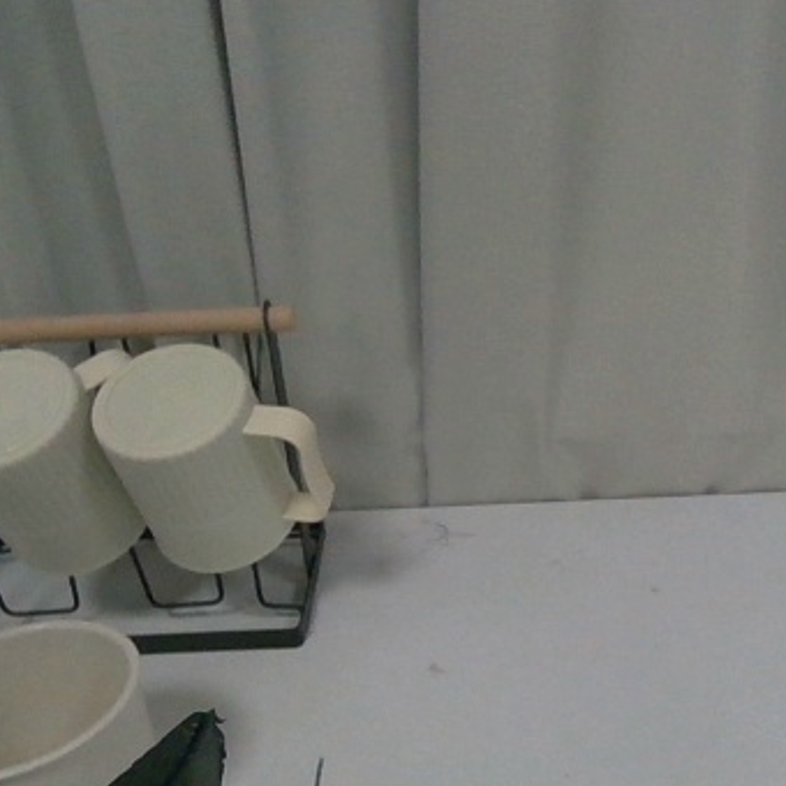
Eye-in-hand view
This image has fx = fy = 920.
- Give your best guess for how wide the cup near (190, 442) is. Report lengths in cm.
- 8.7 cm
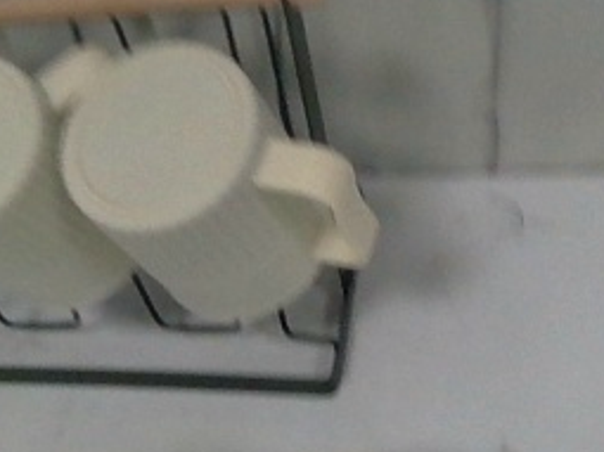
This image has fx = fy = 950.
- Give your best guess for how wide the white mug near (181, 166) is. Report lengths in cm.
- 7.3 cm
